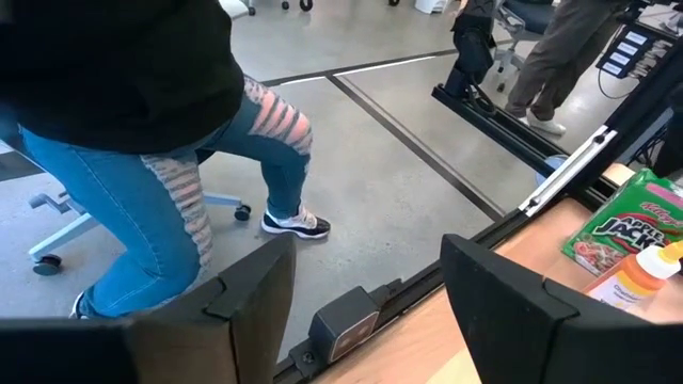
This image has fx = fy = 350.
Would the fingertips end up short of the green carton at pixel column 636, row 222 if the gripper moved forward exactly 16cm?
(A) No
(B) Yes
B
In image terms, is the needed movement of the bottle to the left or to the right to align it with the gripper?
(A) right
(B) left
B
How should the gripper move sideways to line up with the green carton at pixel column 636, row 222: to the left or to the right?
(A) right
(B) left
A
